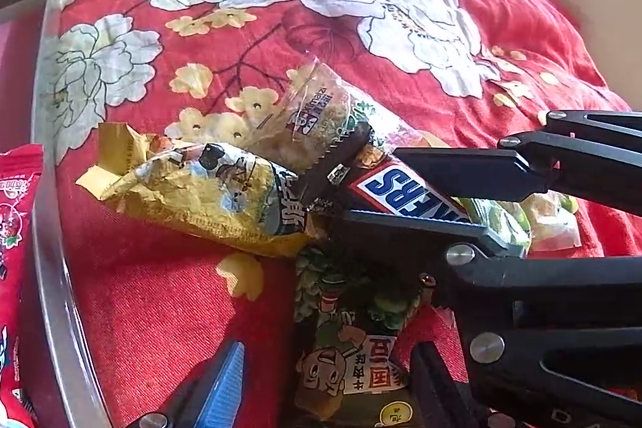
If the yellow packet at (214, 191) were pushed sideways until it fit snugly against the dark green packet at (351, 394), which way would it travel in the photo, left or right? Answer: Right.
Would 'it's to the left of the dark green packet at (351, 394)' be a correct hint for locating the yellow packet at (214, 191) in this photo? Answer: Yes.
